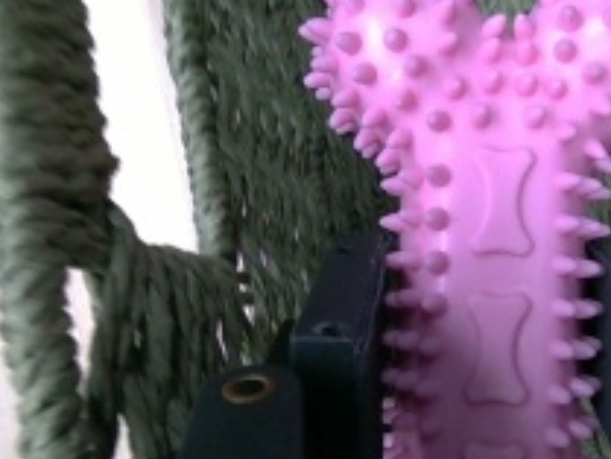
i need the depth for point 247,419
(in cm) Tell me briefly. Roughly 6.3 centimetres.
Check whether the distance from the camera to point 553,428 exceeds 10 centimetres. no
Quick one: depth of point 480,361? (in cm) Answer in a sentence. The camera is 7.2 centimetres from point 480,361.
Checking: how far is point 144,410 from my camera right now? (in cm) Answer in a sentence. I'd say 7.2 centimetres.
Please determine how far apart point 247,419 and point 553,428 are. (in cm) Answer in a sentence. I get 3.6 centimetres.
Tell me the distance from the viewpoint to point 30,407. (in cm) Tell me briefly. 6.8 centimetres.
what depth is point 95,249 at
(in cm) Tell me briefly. 8.1 centimetres, roughly.
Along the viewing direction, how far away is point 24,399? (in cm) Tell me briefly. Close to 7.2 centimetres.
